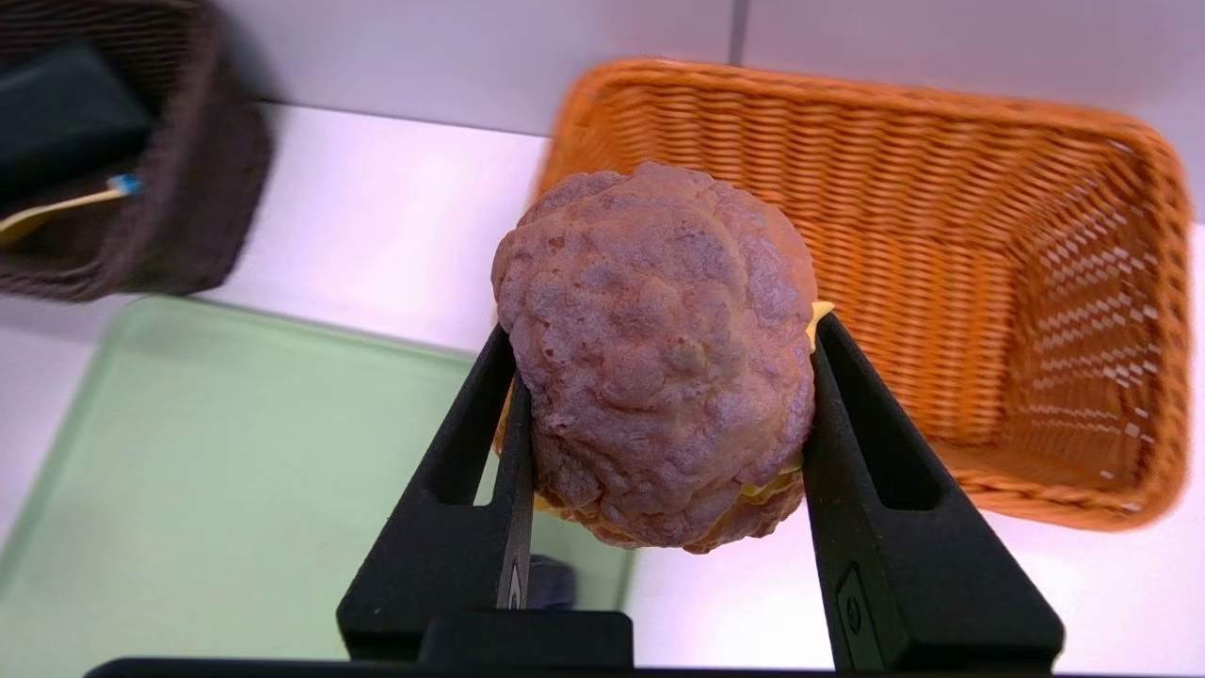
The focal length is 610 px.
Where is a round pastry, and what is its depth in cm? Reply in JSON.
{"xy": [654, 276], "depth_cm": 9.8}
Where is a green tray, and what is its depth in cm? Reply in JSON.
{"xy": [249, 429], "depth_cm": 38.9}
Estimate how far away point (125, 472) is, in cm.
39.1
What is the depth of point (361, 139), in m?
0.452
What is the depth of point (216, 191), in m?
0.392
